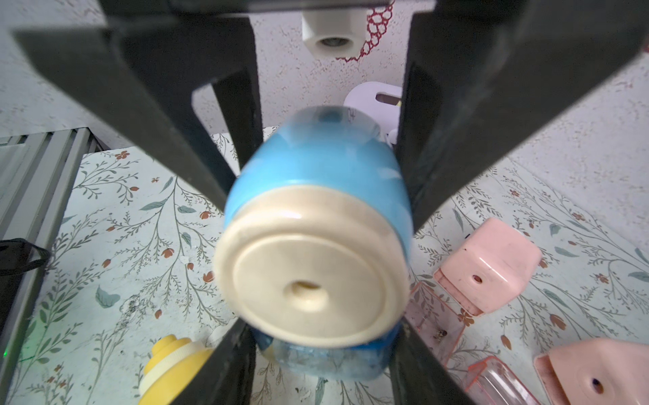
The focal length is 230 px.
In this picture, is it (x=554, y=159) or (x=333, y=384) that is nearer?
(x=333, y=384)

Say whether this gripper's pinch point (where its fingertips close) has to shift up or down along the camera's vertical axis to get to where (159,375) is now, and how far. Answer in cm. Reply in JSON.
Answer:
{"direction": "down", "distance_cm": 3.7}

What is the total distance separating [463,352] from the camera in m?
0.219

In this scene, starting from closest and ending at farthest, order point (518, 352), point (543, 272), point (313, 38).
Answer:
point (313, 38) < point (518, 352) < point (543, 272)

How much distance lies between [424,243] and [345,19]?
25.9cm

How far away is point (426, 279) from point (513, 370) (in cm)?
10.1

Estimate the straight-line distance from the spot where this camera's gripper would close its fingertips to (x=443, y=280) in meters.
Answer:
0.211

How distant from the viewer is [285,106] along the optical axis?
0.504 metres

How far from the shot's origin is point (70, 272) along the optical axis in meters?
0.226

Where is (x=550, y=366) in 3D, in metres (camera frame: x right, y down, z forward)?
(0.213, 0.146, 0.211)

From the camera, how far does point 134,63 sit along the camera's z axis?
0.041 m

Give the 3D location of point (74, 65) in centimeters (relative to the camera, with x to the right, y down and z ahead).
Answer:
(-4.4, -2.2, 4.0)

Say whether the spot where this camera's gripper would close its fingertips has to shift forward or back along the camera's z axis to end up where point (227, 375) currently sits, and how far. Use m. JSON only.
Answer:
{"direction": "back", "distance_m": 0.022}

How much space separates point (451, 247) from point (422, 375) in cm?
26.9

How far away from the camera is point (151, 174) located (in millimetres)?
323

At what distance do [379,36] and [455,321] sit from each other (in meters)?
0.518

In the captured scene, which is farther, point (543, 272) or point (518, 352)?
point (543, 272)

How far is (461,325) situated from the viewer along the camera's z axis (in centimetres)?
23.5

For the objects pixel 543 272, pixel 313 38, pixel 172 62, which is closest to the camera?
pixel 172 62

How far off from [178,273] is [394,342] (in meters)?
0.234

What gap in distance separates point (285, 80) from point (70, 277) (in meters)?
0.423

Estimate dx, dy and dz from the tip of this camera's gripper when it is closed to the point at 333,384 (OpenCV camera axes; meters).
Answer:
(0.009, 0.096, 0.097)

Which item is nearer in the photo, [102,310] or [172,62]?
[172,62]

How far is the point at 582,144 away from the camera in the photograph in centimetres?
39.1

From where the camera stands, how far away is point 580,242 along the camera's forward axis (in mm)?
328

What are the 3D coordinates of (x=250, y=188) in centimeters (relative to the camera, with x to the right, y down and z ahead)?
(-1.7, -0.2, 5.4)

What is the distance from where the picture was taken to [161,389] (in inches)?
4.54
